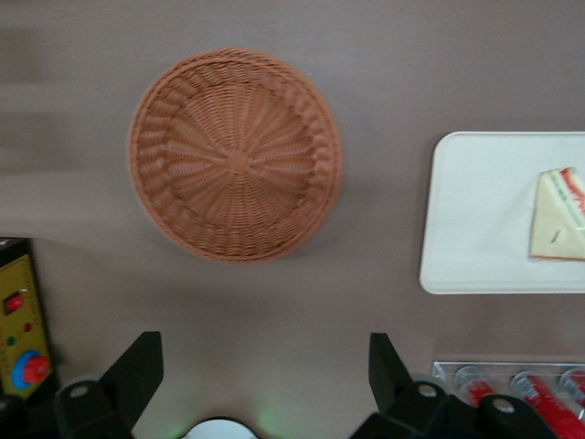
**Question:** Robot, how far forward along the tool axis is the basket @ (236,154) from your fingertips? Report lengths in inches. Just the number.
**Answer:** 15

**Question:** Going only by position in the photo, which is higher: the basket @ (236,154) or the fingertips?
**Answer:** the basket @ (236,154)

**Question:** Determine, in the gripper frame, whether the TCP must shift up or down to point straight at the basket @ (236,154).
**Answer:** up

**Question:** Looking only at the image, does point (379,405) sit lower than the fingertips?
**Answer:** yes

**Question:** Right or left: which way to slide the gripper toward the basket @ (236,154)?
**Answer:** left

